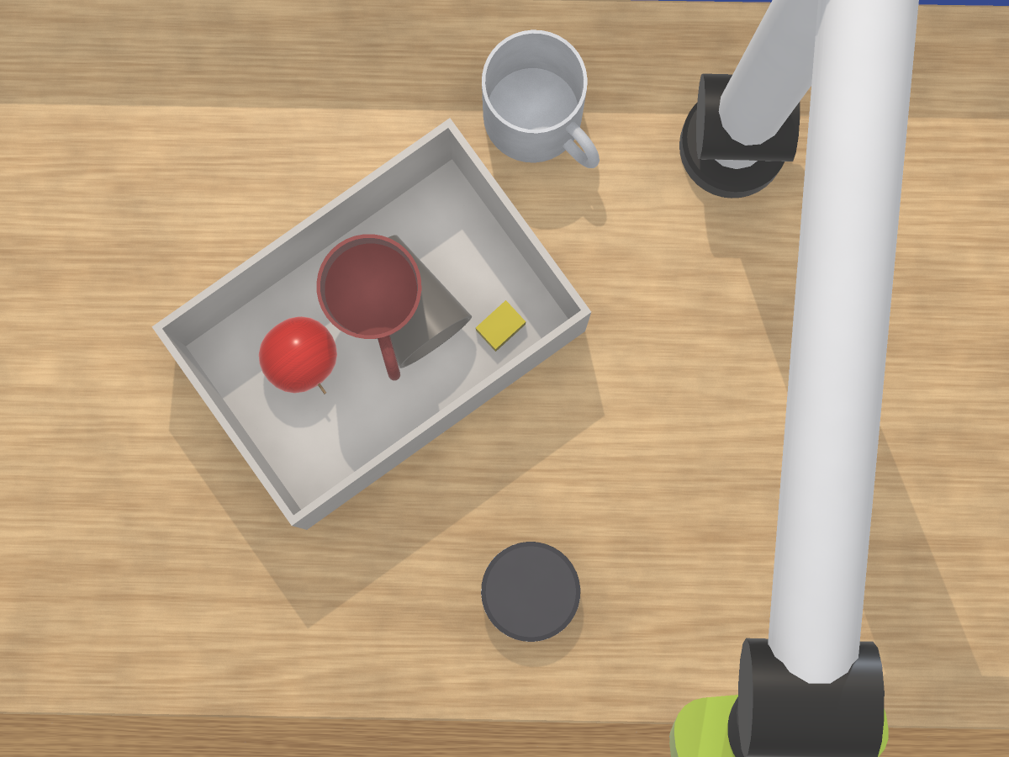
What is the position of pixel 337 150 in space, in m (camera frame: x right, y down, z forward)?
(-0.149, -0.204, 1.696)

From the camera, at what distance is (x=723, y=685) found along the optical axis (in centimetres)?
164.5

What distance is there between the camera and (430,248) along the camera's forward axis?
5.522 ft

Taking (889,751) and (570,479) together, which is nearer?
(570,479)

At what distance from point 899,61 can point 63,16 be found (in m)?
0.923

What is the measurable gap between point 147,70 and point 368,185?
26.9cm

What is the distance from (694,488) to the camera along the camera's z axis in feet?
5.458

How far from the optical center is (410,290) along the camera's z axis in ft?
5.244

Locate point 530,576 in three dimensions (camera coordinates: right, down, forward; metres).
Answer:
(0.023, 0.169, 1.620)

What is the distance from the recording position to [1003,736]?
8.438 feet

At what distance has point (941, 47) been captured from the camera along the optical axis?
67.16 inches

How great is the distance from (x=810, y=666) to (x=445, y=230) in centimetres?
67.8

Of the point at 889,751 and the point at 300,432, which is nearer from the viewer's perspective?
the point at 300,432

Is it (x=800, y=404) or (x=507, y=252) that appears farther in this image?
(x=507, y=252)

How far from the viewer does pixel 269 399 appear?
1669mm

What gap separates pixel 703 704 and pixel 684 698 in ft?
1.158

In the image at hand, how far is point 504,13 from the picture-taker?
1.709 meters

